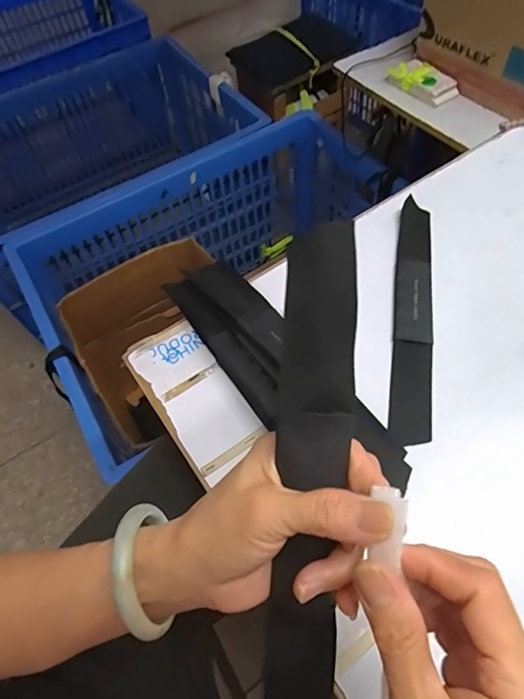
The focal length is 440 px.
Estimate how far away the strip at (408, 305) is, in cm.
46.7
